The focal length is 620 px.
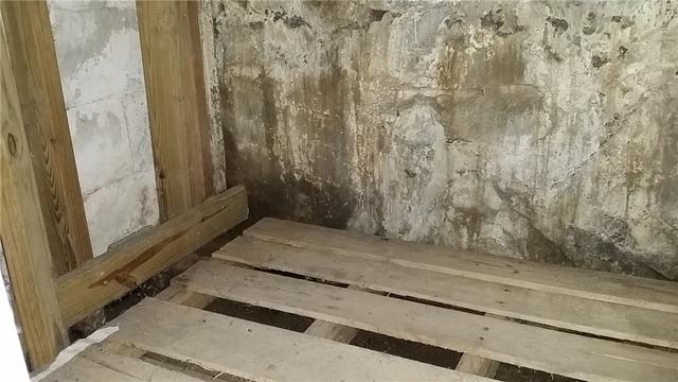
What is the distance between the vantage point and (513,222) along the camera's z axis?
6.61 ft

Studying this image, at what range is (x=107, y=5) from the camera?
1826mm

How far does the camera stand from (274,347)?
62.9 inches

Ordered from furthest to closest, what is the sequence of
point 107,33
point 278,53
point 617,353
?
point 278,53, point 107,33, point 617,353

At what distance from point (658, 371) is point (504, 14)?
105 centimetres

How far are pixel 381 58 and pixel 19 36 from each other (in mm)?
1054

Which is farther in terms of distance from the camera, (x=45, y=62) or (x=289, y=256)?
(x=289, y=256)

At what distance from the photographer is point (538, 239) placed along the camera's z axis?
2004 mm

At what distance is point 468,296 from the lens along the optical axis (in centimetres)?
181

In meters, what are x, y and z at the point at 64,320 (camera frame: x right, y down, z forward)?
(-0.75, 0.35, 1.68)

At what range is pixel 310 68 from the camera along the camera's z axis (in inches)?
84.1

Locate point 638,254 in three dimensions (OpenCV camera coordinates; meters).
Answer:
(0.91, 0.19, 1.89)

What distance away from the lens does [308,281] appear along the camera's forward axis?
1.93m

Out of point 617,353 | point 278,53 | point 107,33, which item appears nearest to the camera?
point 617,353

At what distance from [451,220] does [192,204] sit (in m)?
0.93

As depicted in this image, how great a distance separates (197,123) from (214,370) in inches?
39.1

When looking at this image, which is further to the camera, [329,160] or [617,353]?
[329,160]

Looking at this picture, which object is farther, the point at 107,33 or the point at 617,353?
the point at 107,33

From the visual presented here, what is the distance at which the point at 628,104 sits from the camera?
1763mm

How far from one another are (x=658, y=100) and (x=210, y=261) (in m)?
1.46

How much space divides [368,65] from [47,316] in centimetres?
122

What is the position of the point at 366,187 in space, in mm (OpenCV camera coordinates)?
(96, -13, 2195)

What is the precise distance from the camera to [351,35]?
2.04m
